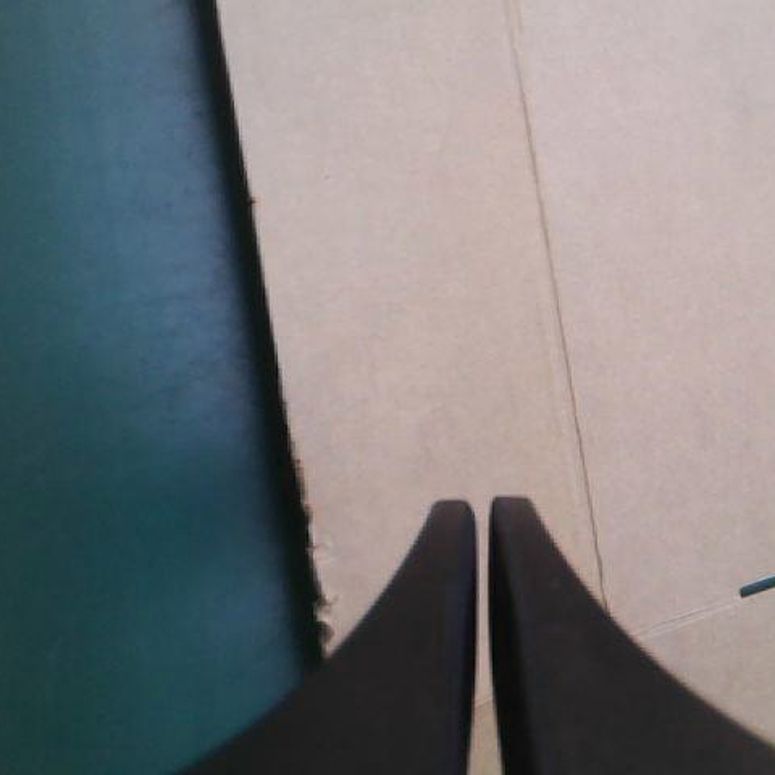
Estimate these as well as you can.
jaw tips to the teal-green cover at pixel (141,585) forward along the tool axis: 78 mm.
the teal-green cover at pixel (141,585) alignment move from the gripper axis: 91 mm to the left / 64 mm down.
